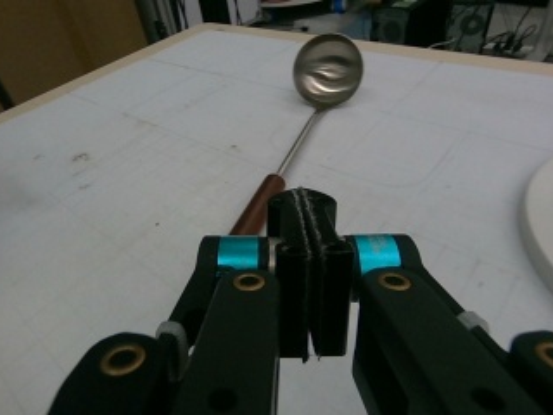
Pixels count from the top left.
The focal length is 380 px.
- Which of these two is further from the camera: the surface at (265, 118), the surface at (358, 201)?
- The surface at (265, 118)
- What distance separates the surface at (496, 363) from the camera (mm)?
- 53mm
- Give the depth of the surface at (522, 21) relative to the camera. In mm, please.
- 1831mm
